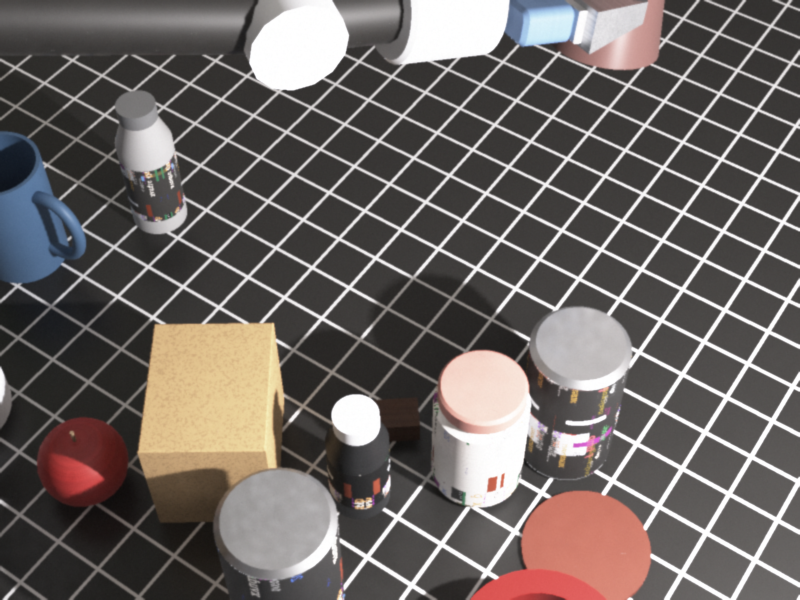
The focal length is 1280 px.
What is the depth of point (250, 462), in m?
0.818
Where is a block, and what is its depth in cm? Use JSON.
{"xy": [400, 418], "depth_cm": 91.0}
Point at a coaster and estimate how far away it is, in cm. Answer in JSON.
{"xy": [589, 542], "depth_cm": 86.7}
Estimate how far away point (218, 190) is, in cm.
106.9
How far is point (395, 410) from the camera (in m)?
0.914
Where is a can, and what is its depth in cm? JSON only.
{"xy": [574, 390], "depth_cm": 80.8}
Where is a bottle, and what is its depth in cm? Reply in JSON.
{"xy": [148, 164], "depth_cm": 97.7}
